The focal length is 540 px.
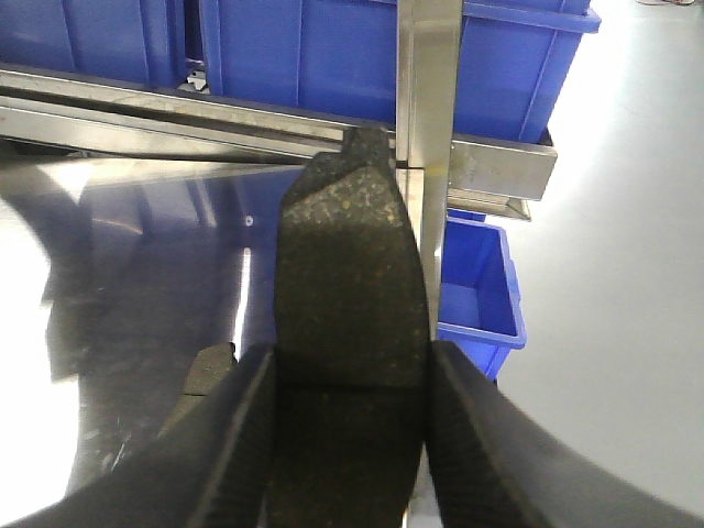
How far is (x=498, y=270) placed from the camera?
1171mm

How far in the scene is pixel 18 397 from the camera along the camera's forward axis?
390 mm

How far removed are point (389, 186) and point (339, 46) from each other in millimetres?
587

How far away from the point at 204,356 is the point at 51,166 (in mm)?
407

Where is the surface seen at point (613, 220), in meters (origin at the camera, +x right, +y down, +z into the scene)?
(0.901, -0.100, 1.889)

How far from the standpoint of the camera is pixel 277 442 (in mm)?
119

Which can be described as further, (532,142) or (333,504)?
(532,142)

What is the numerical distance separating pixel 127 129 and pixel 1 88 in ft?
0.61

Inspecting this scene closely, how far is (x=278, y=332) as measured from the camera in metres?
0.12

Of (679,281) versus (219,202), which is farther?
(679,281)

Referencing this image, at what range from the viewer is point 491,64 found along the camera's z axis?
647mm

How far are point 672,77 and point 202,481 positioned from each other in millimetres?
3309

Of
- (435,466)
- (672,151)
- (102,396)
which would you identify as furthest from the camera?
(672,151)

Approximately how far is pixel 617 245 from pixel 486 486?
74.87 inches

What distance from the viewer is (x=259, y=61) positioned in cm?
67.9

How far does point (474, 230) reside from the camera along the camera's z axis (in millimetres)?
1248

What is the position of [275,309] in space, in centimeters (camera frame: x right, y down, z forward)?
(-1.7, 1.3, 11.8)

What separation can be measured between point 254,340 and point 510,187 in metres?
0.41

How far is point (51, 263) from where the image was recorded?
20.02 inches

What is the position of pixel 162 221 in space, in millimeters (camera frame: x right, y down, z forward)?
(-194, -29, 560)

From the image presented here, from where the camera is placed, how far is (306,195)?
11.4 centimetres

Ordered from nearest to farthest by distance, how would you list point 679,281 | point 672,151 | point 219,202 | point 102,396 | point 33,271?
point 102,396 < point 33,271 < point 219,202 < point 679,281 < point 672,151
